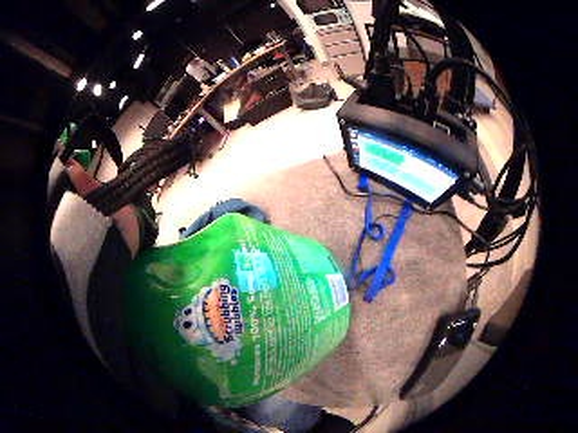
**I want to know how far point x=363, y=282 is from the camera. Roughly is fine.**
I'd say 5 in.

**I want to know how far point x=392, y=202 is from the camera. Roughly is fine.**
I'd say 6 in.

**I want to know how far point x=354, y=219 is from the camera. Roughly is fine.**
I'd say 7 in.

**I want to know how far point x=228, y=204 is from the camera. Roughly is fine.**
I'd say 8 in.

